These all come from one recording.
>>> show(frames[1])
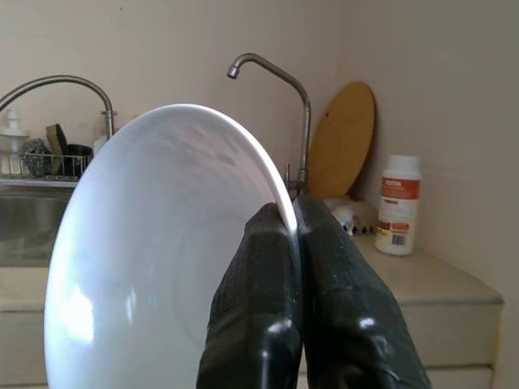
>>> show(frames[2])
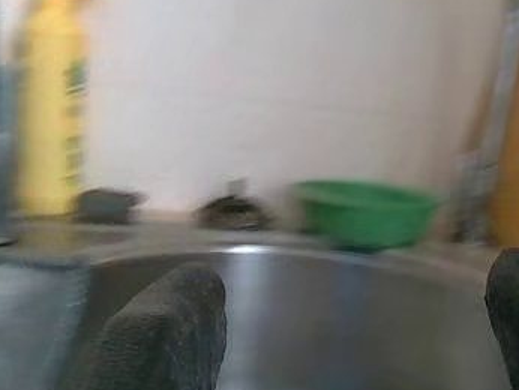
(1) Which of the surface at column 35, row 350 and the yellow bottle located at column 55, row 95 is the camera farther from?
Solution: yellow bottle located at column 55, row 95
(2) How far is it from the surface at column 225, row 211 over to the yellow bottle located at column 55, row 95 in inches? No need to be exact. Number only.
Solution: 7
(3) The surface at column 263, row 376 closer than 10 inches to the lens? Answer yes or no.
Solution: no
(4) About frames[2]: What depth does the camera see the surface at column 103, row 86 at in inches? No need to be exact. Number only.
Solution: 23
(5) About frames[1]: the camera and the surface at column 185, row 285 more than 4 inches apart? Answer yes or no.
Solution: yes
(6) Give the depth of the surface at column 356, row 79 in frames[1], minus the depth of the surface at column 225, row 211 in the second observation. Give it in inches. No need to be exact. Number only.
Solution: 6
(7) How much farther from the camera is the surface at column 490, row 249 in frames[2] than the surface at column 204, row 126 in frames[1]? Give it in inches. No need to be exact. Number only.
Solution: 18
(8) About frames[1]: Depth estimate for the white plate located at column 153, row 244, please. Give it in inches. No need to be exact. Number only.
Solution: 6
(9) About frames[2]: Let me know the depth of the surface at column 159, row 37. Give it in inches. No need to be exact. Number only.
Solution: 23
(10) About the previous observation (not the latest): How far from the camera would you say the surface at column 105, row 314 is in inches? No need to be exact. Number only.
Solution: 6
